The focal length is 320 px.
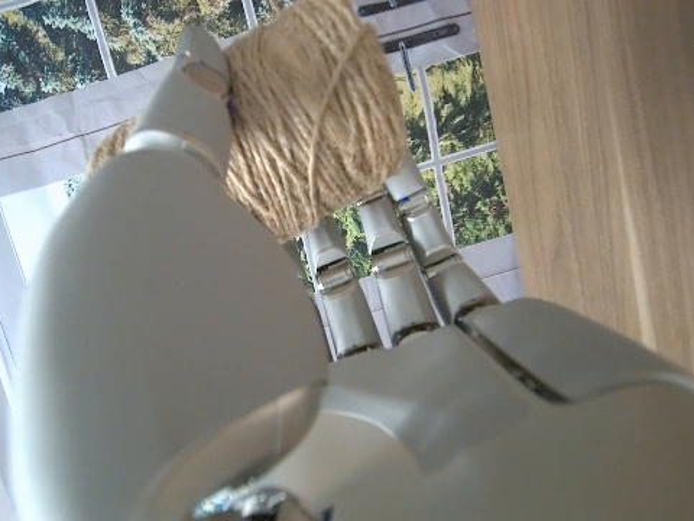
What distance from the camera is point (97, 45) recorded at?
0.39 meters

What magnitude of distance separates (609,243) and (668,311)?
69 millimetres

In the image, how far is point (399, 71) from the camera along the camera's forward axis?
0.44 metres

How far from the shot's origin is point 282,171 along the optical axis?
0.10 meters

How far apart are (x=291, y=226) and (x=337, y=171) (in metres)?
0.02

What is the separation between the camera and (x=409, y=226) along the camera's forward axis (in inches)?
5.15

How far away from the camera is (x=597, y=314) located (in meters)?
0.38

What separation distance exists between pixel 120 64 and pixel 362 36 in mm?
464

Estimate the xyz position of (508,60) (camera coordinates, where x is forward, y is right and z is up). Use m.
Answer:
(0.413, 0.185, 0.216)

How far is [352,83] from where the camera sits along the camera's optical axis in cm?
9.8

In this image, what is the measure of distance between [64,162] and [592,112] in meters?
0.61

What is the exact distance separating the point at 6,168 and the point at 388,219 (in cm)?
55.3

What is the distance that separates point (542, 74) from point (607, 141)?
0.10 metres

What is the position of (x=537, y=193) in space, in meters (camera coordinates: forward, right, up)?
(0.423, 0.224, 0.073)

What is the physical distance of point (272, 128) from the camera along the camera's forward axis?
0.318 feet

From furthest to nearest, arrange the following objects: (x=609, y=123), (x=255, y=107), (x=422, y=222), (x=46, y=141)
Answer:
(x=46, y=141) > (x=609, y=123) > (x=422, y=222) > (x=255, y=107)

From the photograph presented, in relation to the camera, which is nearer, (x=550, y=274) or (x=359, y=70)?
(x=359, y=70)

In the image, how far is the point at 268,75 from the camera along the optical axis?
0.10 m

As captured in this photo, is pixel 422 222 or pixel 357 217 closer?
pixel 422 222

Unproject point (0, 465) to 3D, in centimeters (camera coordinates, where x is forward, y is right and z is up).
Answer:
(41.2, -52.1, -28.4)

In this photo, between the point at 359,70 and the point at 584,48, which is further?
the point at 584,48

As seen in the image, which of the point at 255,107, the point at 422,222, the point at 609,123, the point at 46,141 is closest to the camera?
the point at 255,107

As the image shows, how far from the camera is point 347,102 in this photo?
0.10 metres
